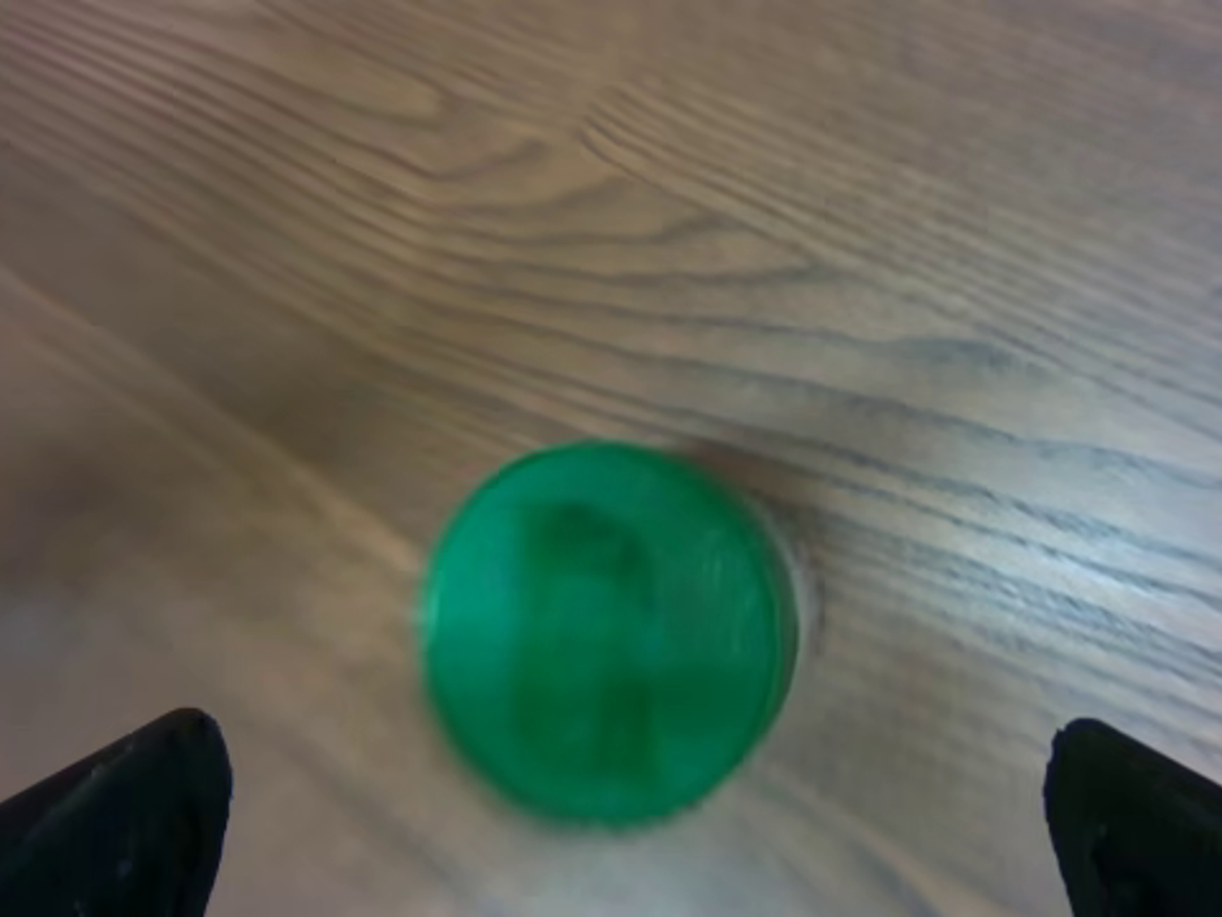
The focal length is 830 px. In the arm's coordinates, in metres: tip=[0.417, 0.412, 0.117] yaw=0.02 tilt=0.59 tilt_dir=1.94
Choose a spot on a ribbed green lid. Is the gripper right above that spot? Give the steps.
Ribbed green lid: at (607, 589)
Going straight down, the gripper lands at: (710, 702)
Offset right in the image ≈ -0.019 m
Offset up in the image ≈ 0.017 m
Image right, in the arm's axes = (cos(yaw), sin(yaw)) = (cos(0.02), sin(0.02)) = (1.000, 0.020)
Image up, in the arm's axes = (-sin(yaw), cos(yaw)) = (-0.020, 1.000)
Move = offset right * image right + offset up * image up = -0.019 * (1.000, 0.020) + 0.017 * (-0.020, 1.000) = (-0.019, 0.017) m
New position = tip + move = (0.417, 0.412) + (-0.019, 0.017) = (0.398, 0.429) m
Distance to move = sqrt((-0.019)^2 + 0.017^2) = 0.025 m
Lined up (within 0.02 m)? 0.025 >= 0.02, so no
